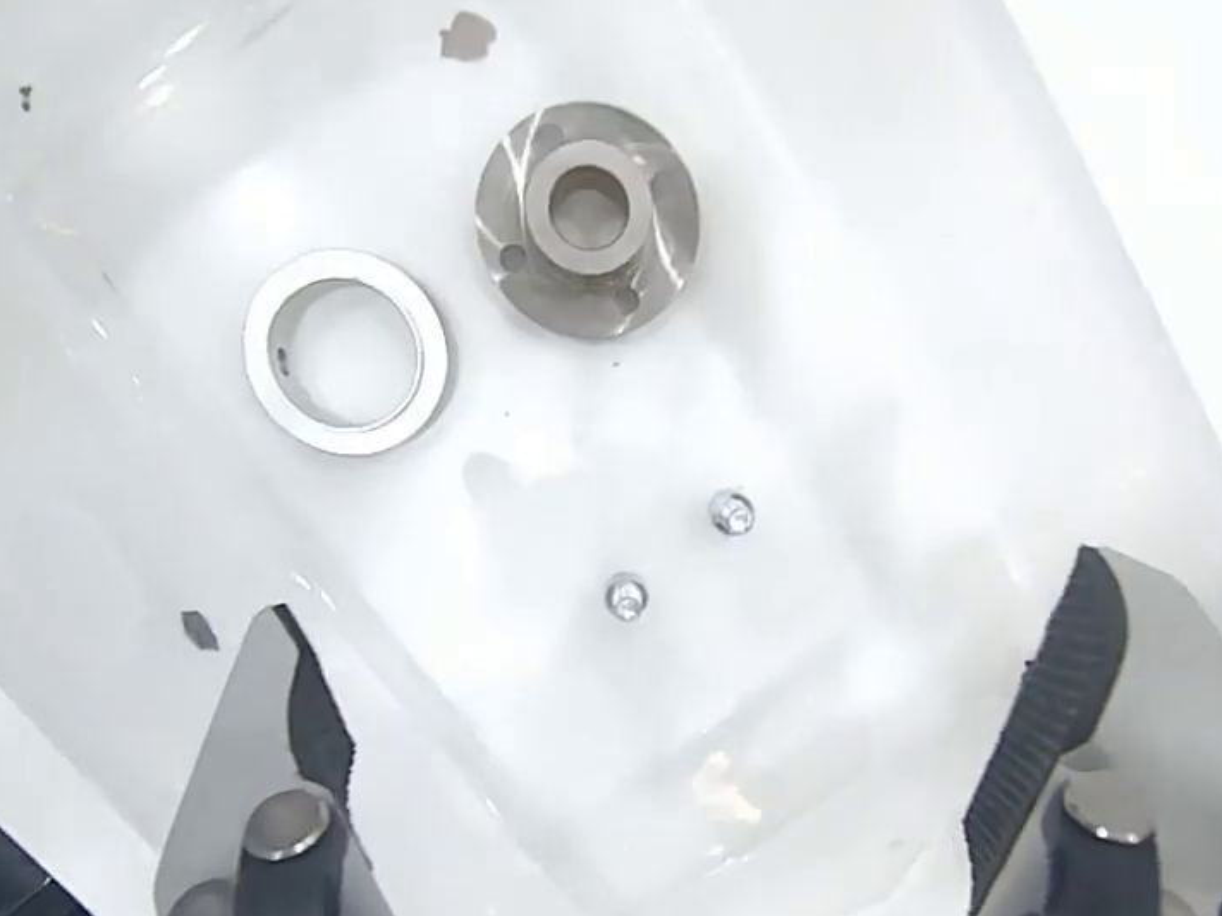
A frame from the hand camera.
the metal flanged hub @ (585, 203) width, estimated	6.1 centimetres
